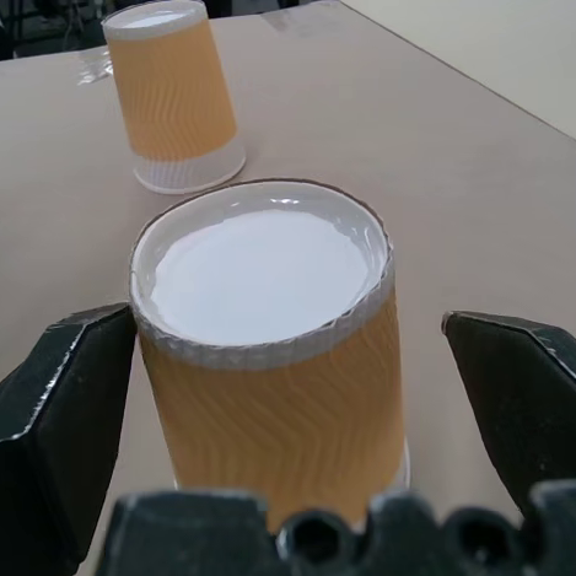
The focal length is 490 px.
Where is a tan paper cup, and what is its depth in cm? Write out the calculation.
Pixel: (264, 297)
Endpoints: (146, 363), (398, 345)
Apparent size = √((398 − 146)² + (363 − 345)²) = 253 px
Real size ≈ 4.9 cm
Depth = focal length × real size / apparent size = 490 × 4.9 / 253 = 9.5 cm
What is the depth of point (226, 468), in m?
0.089
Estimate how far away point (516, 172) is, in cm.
25.1
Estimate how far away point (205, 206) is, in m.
0.112
